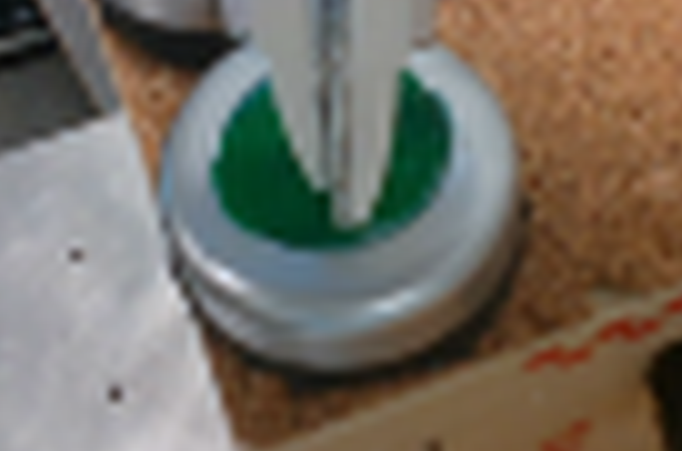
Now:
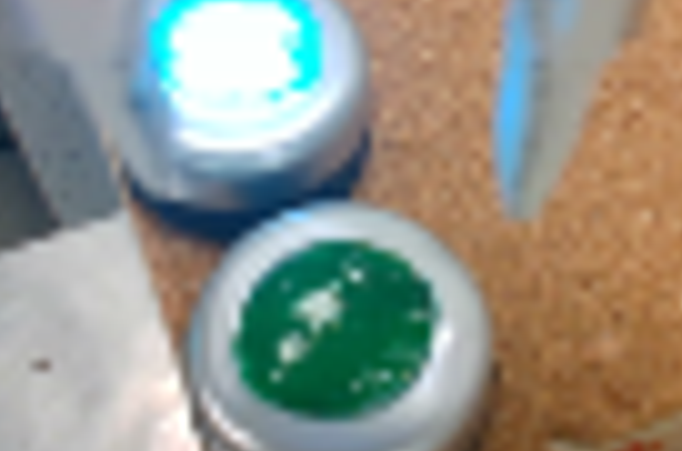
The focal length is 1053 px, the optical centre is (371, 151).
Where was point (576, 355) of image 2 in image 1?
[622, 193]
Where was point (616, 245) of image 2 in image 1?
[672, 67]
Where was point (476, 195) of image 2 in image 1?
[504, 15]
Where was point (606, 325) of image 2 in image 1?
[659, 158]
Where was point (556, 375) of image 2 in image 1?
[597, 216]
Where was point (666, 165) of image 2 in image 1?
out of view
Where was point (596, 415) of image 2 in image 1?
[646, 259]
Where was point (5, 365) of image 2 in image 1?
[39, 256]
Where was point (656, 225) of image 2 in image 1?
out of view
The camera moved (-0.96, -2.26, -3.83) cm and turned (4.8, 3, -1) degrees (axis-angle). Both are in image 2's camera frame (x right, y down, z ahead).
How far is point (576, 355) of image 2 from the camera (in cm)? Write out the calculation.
In image 1: (622, 193)
Lens distortion: small
With the camera's turn undone = (622, 193) rotated by (-4.8, -3, 1) degrees = (564, 285)
Shift in y = 285 − 355 = -70 px
Pixels from centre = 285 − 151 = 134 px
Depth = (focal length × move down − pixels from centre × move ahead) / shift = (1053 × (-2.26) − 134 × (-3.83)) / (-70) = (-2379.78 − (-513.22)) / (-70) = -1866.56 / (-70) = 26.7 cm
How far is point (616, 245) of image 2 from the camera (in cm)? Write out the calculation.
In image 1: (672, 67)
Lens distortion: small
With the camera's turn undone = (672, 67) rotated by (-4.8, -3, 1) degrees = (613, 161)
Shift in y = 161 − 245 = -84 px
Pixels from centre = 161 − 151 = 10 px
Depth = (focal length × move down − pixels from centre × move ahead) / shift = (1053 × (-2.26) − 10 × (-3.83)) / (-84) = (-2379.78 − (-38.3)) / (-84) = -2341.48 / (-84) = 27.9 cm
